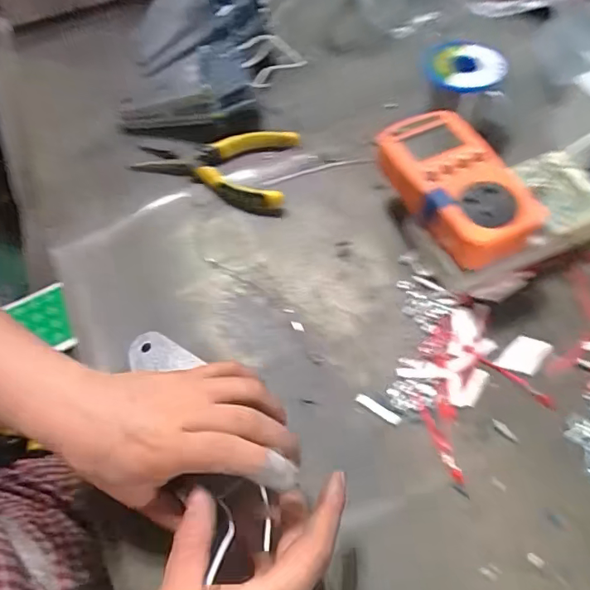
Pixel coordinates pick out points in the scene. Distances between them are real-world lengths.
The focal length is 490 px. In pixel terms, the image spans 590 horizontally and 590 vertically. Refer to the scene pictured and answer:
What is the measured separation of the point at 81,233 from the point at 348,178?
0.778 ft

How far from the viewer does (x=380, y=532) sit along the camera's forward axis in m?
0.295

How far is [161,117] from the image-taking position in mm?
477

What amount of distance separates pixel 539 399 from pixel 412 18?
0.439 m

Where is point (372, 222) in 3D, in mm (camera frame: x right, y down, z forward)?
(66, -62, 419)

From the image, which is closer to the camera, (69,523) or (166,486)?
(166,486)

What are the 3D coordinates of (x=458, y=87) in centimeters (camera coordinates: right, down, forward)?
(13.8, -17.5, 41.5)

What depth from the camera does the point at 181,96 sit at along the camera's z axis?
0.472m

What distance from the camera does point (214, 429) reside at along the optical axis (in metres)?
0.256

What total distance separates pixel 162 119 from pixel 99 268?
0.566ft

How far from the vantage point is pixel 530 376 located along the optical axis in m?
0.340

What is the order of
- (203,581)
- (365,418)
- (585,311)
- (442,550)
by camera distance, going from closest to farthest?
1. (203,581)
2. (442,550)
3. (365,418)
4. (585,311)

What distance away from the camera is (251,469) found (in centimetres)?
24.3

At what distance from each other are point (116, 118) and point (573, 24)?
1.579 feet

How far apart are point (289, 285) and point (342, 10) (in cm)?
36.8

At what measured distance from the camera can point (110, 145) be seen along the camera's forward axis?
485 mm

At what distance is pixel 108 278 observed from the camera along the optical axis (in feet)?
1.297

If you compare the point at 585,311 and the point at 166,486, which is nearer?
the point at 166,486

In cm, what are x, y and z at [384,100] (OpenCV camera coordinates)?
(8.9, -19.3, 48.8)

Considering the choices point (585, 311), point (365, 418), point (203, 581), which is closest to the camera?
point (203, 581)

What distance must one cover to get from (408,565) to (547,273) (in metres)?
0.236

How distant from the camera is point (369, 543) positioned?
294 mm
